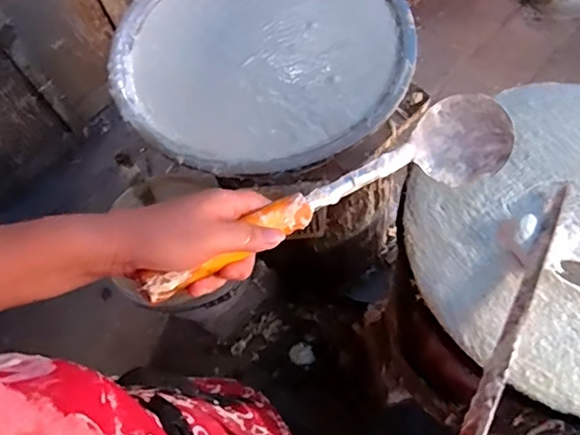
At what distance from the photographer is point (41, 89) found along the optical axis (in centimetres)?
153.0

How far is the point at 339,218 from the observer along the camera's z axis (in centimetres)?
112.1

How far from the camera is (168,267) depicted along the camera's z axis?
375 mm

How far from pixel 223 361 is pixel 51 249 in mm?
1133

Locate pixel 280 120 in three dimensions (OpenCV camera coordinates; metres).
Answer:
(-0.015, -0.154, 0.858)

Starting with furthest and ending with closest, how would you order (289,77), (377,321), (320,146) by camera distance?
(377,321) > (289,77) > (320,146)

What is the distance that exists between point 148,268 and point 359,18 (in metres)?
0.724

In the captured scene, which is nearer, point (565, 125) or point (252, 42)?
point (565, 125)

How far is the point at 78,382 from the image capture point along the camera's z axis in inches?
11.48

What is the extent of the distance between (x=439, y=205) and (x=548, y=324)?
161 millimetres

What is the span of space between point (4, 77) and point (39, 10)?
20.8 cm

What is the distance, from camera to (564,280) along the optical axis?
0.524 m

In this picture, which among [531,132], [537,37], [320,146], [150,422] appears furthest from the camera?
[537,37]

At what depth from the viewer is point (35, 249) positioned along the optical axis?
1.161 feet

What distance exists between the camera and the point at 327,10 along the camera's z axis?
0.964 meters

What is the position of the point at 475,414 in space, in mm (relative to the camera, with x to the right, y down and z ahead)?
(160, 169, 461)

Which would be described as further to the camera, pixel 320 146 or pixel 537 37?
pixel 537 37

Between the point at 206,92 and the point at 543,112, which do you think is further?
the point at 206,92

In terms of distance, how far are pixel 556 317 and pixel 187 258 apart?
1.183ft

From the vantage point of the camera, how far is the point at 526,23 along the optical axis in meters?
1.833

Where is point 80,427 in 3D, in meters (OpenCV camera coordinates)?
(-0.084, 0.084, 0.224)

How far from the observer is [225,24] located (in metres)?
0.978

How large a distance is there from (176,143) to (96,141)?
1.030 metres
